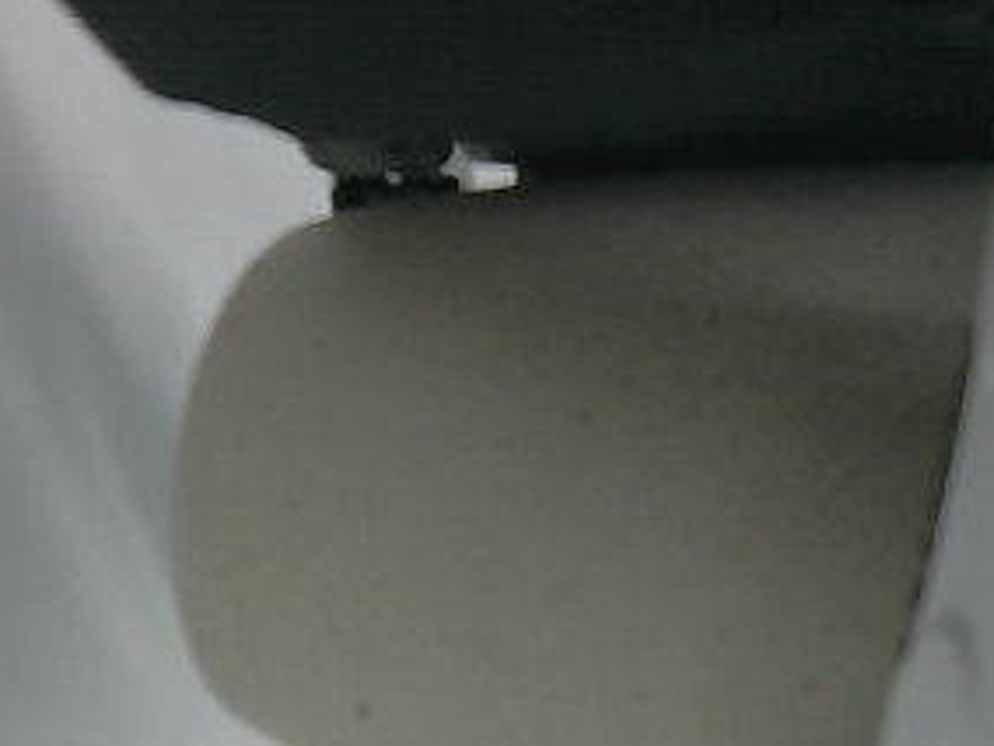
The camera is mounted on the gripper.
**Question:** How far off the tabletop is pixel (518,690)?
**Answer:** 13.4 cm

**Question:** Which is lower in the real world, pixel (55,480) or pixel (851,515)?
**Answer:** Pixel (55,480)

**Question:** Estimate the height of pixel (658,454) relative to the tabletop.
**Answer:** 14.6 cm

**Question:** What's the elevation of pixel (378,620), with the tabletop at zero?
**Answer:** 12.3 cm

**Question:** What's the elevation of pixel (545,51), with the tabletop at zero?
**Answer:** 14.8 cm

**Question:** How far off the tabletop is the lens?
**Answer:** 17.9 cm

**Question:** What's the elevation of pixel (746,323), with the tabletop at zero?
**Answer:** 15.2 cm

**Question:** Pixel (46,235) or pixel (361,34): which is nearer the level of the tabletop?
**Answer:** Pixel (46,235)

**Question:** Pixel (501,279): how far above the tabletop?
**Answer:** 13.3 cm

